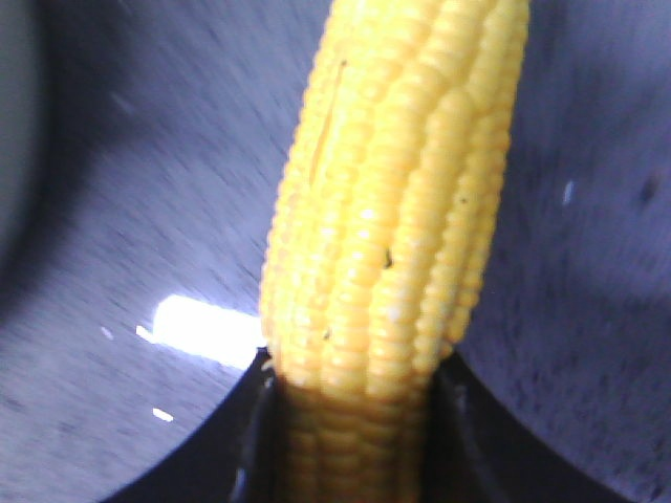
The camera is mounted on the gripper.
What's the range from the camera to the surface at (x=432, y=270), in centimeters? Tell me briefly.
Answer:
9.2 cm, roughly.
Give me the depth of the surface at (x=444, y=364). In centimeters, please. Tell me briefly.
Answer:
Roughly 9.5 cm from the viewpoint.
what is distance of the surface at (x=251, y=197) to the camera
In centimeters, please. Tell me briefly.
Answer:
I'd say 20.5 cm.
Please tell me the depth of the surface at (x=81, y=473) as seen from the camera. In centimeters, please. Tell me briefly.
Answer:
The surface at (x=81, y=473) sits about 22.1 cm away.
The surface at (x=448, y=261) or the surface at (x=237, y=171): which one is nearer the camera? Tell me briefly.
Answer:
It looks like the surface at (x=448, y=261) is nearer.
